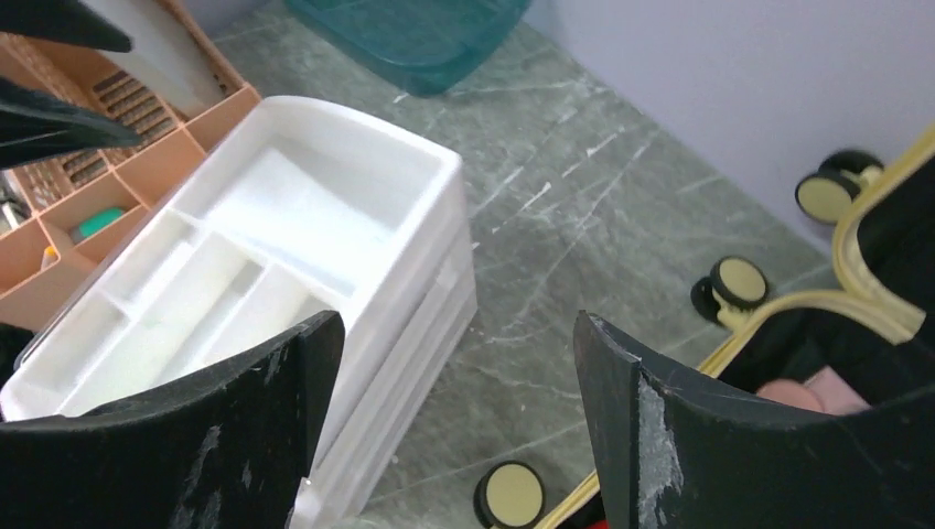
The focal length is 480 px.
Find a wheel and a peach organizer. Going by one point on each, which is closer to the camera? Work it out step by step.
Wheel: pixel (511, 489), depth ≈ 39.1 cm
Peach organizer: pixel (128, 173), depth ≈ 49.3 cm
Comparison: 39.1 < 49.3
Closer to the camera: wheel
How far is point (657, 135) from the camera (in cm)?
58.5
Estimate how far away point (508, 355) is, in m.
0.487
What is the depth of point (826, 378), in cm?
42.3
